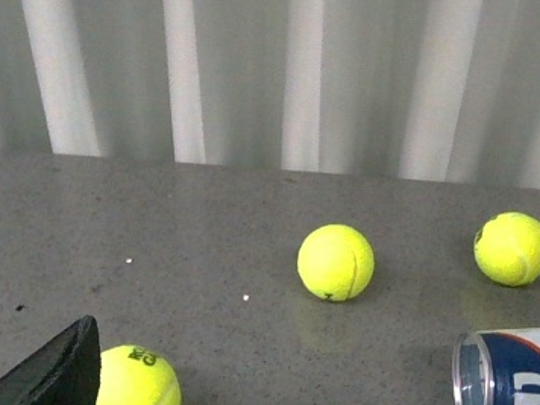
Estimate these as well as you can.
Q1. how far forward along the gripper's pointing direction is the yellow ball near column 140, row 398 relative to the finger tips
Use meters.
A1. Still 0.184 m.

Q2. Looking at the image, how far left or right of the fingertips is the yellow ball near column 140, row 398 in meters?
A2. About 0.095 m to the left, I think.

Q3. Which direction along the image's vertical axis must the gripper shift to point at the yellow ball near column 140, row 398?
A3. Direction: down.

